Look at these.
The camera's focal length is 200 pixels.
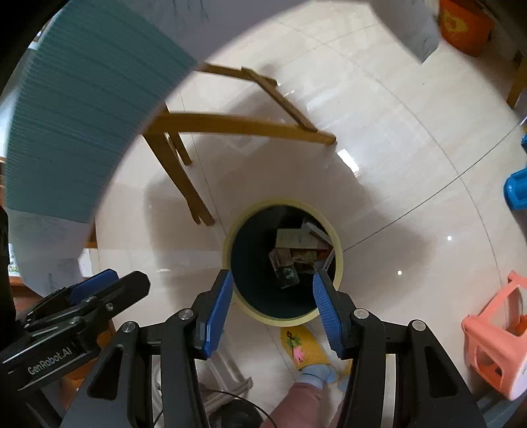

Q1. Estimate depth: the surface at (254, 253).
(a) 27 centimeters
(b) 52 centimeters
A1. b

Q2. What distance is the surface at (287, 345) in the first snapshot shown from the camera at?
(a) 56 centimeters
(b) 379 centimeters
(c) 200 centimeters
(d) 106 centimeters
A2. a

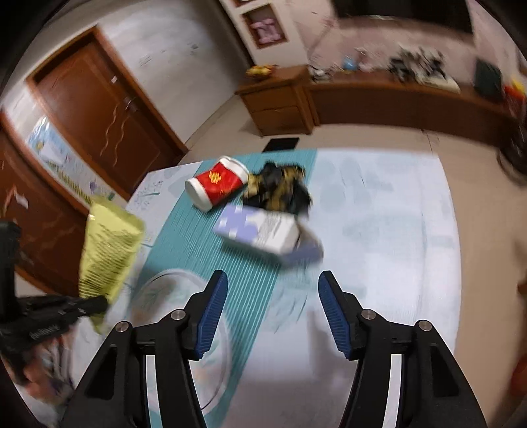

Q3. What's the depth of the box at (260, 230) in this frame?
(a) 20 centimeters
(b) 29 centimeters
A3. a

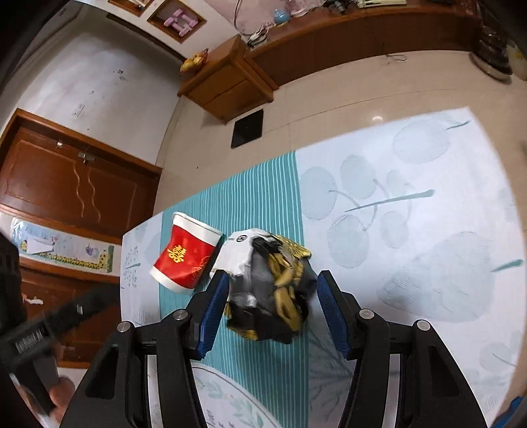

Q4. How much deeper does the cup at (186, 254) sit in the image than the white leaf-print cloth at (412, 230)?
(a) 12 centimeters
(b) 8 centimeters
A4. b

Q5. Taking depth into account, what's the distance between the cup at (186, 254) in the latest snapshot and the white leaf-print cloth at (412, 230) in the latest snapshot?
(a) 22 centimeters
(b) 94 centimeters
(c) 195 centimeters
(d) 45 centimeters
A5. a

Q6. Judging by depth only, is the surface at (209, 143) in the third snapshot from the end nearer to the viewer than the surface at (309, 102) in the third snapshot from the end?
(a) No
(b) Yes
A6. a

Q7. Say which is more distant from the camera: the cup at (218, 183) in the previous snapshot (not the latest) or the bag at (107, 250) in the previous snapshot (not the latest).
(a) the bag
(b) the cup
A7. b

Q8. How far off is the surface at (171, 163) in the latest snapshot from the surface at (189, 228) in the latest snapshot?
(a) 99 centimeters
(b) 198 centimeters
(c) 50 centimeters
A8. b

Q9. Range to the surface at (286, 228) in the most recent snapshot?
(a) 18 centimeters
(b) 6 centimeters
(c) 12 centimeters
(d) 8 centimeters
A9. a

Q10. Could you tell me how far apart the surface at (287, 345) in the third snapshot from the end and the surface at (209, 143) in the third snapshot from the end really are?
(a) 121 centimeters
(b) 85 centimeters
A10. b

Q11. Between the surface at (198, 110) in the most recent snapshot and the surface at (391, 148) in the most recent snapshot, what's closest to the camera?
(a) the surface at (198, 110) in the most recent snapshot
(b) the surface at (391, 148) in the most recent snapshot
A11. b

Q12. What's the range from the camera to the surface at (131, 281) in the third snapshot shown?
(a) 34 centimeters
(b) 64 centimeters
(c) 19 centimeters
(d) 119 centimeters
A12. a

